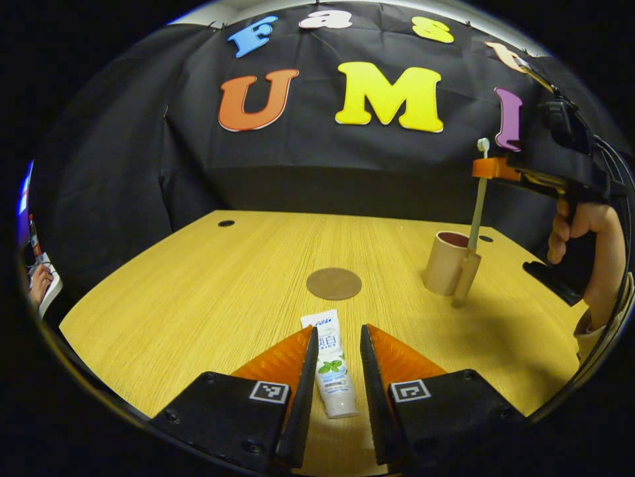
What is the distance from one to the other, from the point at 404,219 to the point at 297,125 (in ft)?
1.753

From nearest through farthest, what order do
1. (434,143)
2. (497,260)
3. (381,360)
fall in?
(381,360) → (497,260) → (434,143)

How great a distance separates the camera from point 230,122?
63.6 centimetres

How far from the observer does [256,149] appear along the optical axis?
0.674 meters

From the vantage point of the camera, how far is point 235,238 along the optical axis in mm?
514

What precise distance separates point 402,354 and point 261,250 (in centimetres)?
40.4

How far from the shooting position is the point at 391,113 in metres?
0.564

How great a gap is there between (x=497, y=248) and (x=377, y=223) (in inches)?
16.41

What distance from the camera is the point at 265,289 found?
0.331 m

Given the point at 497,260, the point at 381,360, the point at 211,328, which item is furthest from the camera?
the point at 497,260

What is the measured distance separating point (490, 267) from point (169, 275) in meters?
0.723

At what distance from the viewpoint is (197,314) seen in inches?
10.64

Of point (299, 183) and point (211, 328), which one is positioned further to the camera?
point (299, 183)

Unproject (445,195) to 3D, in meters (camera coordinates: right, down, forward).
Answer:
(0.458, -0.185, 0.652)

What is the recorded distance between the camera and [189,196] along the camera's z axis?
30.24 inches

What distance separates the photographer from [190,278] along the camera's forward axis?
353 mm

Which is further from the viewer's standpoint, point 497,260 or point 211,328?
point 497,260

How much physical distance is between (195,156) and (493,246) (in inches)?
44.89

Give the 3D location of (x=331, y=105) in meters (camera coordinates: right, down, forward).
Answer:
(0.033, -0.511, 0.586)

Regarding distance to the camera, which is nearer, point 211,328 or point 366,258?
point 211,328

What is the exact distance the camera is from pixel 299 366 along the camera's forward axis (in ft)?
0.295

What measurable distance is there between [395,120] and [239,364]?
0.808 m

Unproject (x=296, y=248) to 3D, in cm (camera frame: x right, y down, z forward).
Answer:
(-4.7, 2.4, 47.5)
